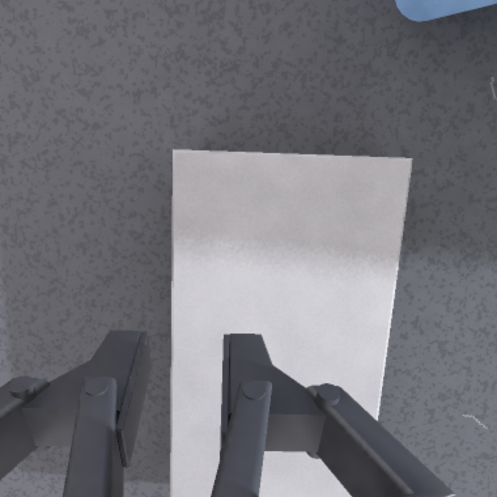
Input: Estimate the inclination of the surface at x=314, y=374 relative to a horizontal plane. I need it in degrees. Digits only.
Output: 0
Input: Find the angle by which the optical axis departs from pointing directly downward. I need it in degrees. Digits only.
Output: 9
